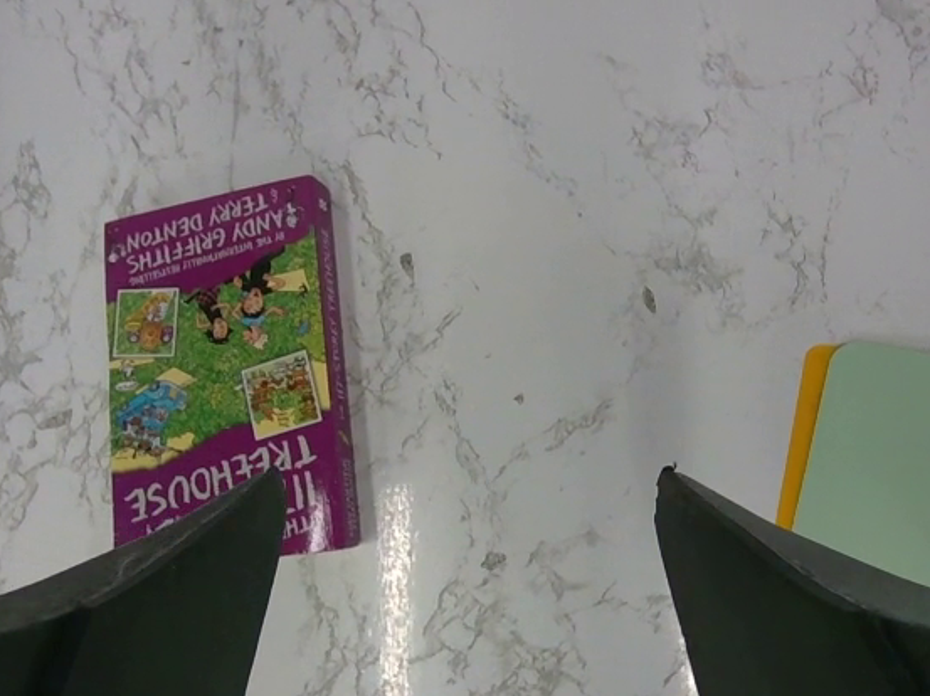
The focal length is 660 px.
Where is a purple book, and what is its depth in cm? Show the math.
Position in the image: (227, 355)
Edges: (109, 382), (344, 361)
Apparent span = √((344 − 109)² + (382 − 361)²) = 236 px
True span ≈ 13.3 cm
Depth = focal length × true span / apparent span = 660 × 13.3 / 236 = 37.2 cm
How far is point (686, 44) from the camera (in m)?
0.334
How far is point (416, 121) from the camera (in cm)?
36.4
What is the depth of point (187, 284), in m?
0.357
